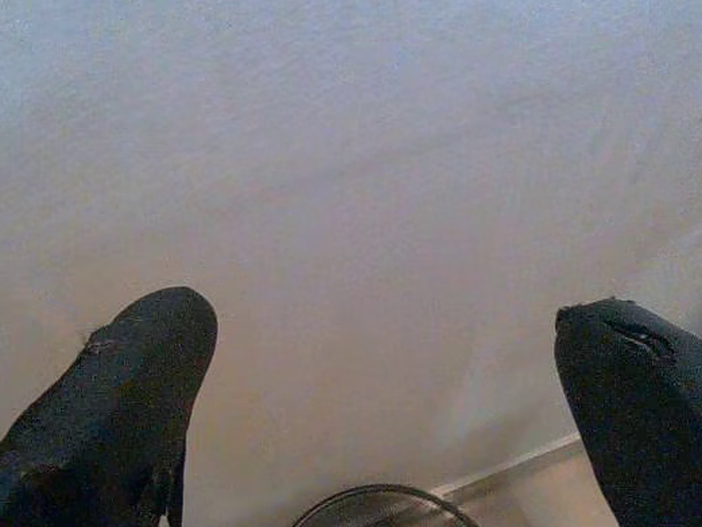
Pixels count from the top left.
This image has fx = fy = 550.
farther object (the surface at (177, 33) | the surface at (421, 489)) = The surface at (421, 489).
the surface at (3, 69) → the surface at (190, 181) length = 72 millimeters.
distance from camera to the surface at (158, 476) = 76 millimeters.
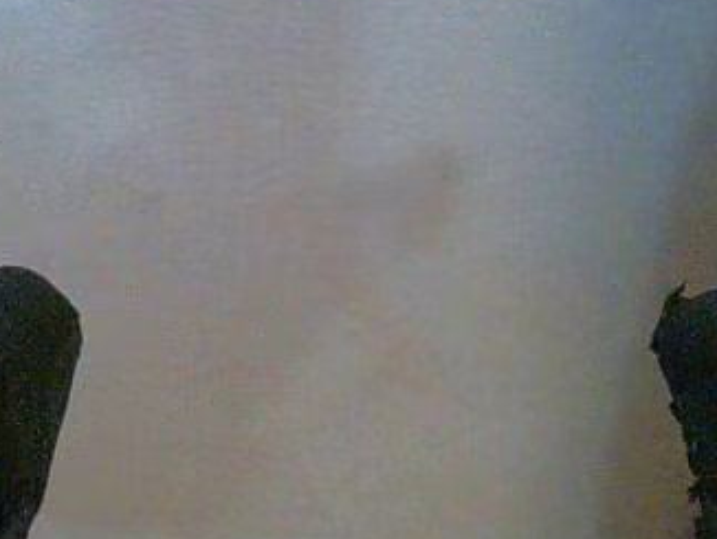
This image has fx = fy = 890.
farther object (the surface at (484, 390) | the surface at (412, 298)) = The surface at (484, 390).
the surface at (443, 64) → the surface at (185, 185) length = 92 millimeters.
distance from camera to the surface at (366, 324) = 364 millimeters.
